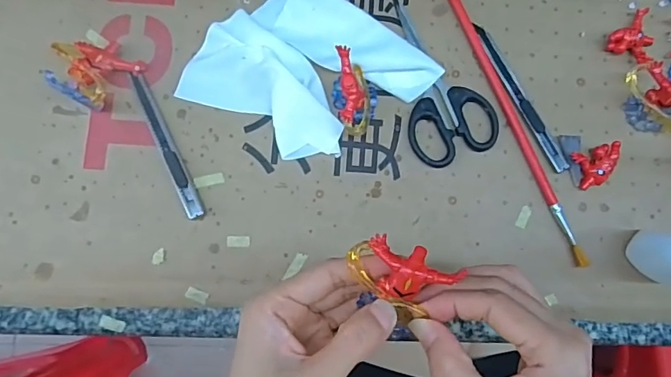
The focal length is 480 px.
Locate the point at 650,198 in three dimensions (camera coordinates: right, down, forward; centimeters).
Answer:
(24.4, 0.8, 34.4)

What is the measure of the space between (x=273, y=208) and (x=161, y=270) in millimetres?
88

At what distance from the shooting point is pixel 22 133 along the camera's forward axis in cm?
37.6

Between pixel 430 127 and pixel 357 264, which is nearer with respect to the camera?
pixel 357 264

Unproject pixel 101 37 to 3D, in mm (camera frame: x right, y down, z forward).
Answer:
(-172, -114, 387)

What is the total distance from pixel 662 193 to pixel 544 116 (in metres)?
0.109

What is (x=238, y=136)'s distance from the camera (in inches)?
14.58

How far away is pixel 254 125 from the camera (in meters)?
0.371

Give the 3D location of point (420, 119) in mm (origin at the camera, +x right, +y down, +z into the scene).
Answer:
(66, -52, 359)

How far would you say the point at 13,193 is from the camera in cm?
37.2

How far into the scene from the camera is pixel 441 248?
0.348 metres

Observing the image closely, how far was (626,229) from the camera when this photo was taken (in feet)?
1.119

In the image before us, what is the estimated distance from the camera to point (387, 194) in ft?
1.173

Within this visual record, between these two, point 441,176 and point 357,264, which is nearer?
point 357,264

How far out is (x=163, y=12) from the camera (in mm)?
387

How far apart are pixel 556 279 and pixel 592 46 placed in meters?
0.190

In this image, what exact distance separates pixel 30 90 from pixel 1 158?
0.052 metres

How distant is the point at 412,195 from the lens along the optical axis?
0.356m

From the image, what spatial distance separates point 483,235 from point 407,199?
63mm

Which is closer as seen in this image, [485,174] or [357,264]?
[357,264]

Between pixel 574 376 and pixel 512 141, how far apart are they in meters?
0.194
